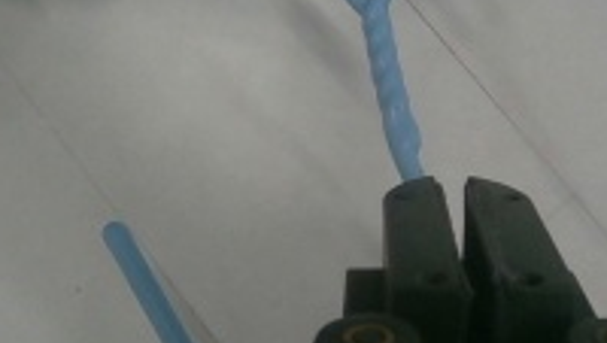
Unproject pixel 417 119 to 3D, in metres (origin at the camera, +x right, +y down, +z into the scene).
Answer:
(0.029, -0.013, 0.165)

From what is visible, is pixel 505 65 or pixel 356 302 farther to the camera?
pixel 505 65

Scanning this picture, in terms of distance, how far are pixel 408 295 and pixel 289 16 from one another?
0.112 metres

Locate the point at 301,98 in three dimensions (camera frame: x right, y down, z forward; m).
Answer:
(0.000, -0.018, 0.170)

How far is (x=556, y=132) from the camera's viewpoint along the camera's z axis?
0.159 meters

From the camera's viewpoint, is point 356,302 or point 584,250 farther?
point 584,250

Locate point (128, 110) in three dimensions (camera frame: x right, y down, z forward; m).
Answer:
(-0.044, -0.015, 0.177)

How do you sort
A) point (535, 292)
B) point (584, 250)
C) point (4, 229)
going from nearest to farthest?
point (535, 292), point (584, 250), point (4, 229)

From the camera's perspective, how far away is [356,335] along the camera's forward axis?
73mm

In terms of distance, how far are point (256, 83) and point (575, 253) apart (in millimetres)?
91

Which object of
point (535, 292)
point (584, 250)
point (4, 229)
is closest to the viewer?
point (535, 292)

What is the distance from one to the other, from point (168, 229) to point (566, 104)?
0.105 meters

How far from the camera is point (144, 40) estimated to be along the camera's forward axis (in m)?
0.178

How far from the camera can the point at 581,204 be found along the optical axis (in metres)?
0.157

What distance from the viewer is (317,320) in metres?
0.163

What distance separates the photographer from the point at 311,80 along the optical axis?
170mm

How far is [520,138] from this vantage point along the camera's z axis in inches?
6.33

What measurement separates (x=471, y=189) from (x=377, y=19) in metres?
0.073

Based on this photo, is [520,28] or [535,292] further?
[520,28]

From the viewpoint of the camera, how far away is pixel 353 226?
0.165 meters

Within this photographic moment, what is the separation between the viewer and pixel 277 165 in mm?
169

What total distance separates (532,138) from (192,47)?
90mm

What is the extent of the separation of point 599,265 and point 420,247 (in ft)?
0.300
